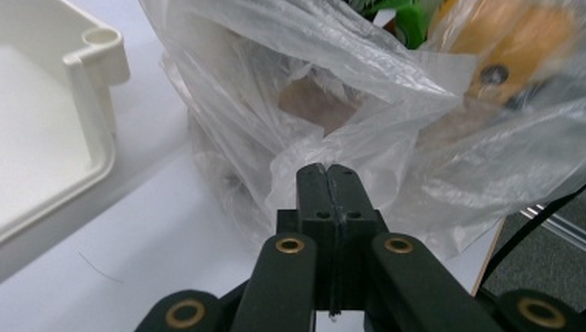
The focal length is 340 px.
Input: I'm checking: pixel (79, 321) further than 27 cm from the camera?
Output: Nope
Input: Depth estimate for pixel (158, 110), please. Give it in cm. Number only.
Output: 25.5
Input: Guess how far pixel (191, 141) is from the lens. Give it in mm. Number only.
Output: 240
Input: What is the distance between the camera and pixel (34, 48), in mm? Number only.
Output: 244
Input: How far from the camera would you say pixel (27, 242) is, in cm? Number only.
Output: 16.9
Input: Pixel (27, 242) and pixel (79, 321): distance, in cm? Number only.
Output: 5.2
